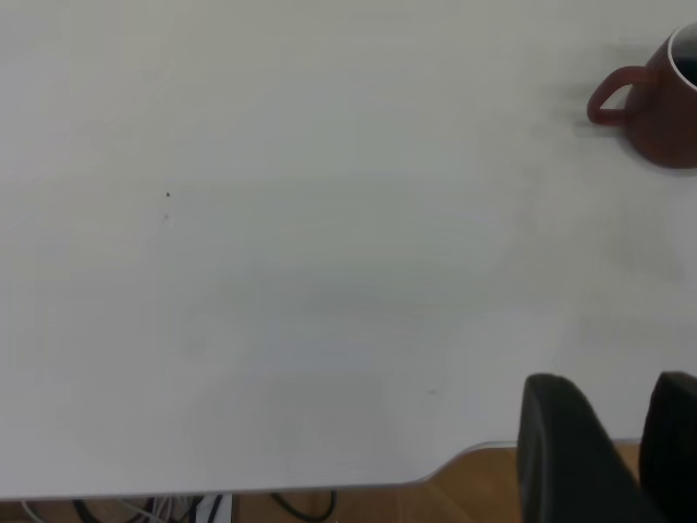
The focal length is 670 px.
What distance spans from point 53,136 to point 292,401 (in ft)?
1.042

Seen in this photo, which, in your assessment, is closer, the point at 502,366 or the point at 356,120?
the point at 502,366

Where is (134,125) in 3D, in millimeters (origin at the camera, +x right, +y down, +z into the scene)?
(-193, -126, 586)

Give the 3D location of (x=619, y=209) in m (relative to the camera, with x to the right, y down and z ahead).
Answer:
(0.213, -0.048, 0.544)

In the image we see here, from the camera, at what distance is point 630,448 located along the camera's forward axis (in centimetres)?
46.4

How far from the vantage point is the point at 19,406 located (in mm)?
481

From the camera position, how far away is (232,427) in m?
0.473

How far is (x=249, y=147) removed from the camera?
0.576m

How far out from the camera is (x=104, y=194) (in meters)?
0.557

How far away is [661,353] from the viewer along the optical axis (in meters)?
0.492

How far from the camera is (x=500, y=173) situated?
0.561 metres

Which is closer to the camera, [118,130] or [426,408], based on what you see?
[426,408]

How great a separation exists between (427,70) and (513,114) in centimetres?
8.9

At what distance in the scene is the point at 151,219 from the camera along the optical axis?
54.6 centimetres

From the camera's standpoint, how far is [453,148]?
57.2 cm

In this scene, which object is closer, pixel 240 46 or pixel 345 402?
pixel 345 402

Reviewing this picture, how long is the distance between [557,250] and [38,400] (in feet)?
1.326

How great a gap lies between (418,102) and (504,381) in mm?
259

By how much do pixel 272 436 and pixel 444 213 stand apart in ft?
0.731

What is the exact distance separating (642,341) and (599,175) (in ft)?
0.477

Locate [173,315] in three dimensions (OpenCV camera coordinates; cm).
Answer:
(-13.9, 3.5, 51.0)
